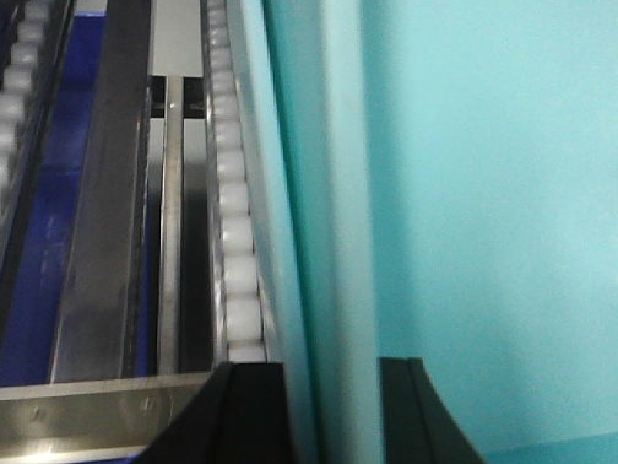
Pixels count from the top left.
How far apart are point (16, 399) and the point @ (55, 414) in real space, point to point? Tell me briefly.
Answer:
Roughly 0.8 in in a straight line.
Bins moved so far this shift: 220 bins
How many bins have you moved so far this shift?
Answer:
220 bins
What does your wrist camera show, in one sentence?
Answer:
A close-up of a pale turquoise bin-like object with its edge between dark gripper fingers, beside a metal frame with rows of white rollers.
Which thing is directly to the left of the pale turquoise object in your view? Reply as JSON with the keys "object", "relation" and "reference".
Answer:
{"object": "row of small white rollers", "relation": "left of", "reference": "pale turquoise object"}
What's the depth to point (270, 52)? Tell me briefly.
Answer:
4.7 in from the camera.
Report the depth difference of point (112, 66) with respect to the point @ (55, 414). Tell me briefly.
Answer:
6.6 in farther.
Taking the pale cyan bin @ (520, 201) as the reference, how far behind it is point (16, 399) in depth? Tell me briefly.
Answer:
About 4.1 in.
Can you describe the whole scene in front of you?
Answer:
A smooth pale turquoise object, which looks like a bin, fills the right side of the view, and its rim runs down between two dark gripper fingers at the bottom. On the left is a metal frame with long bars and rows of small white rollers, with deep blue showing through the gaps.
